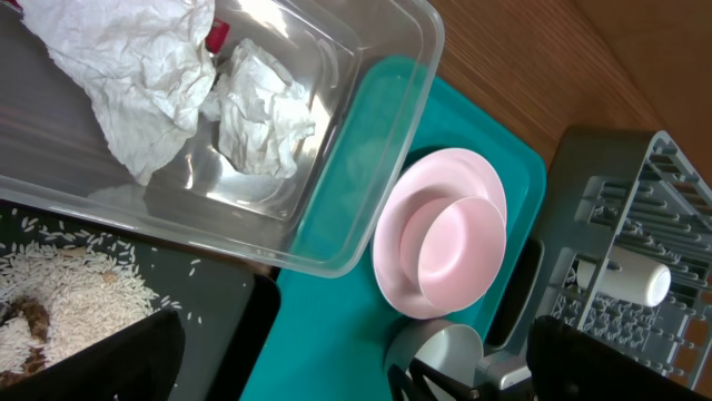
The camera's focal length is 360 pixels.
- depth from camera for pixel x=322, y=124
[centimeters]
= 30.9
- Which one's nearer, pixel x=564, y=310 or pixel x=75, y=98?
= pixel x=75, y=98
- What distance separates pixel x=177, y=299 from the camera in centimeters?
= 28.2
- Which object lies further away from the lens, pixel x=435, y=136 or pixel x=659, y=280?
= pixel x=659, y=280
